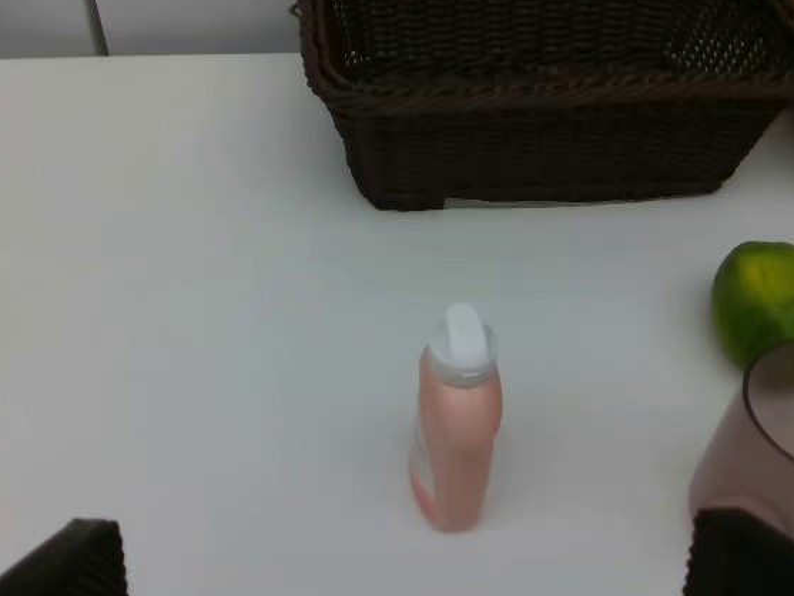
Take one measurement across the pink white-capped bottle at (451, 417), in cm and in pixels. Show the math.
True size ≈ 3.4 cm
Edges: (418, 414), (499, 422)
Apparent size = √((499 − 418)² + (422 − 414)²) = 81 px
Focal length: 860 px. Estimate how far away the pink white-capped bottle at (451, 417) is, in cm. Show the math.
Distance from the camera = focal length × true size ÷ apparent size = 860 × 3.4 ÷ 81 = 36.1 cm
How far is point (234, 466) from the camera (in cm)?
42.2
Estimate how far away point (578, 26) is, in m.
0.605
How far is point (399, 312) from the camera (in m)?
0.487
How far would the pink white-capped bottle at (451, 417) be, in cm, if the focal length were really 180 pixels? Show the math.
Distance from the camera = focal length × true size ÷ apparent size = 180 × 3.4 ÷ 81 = 7.6 cm
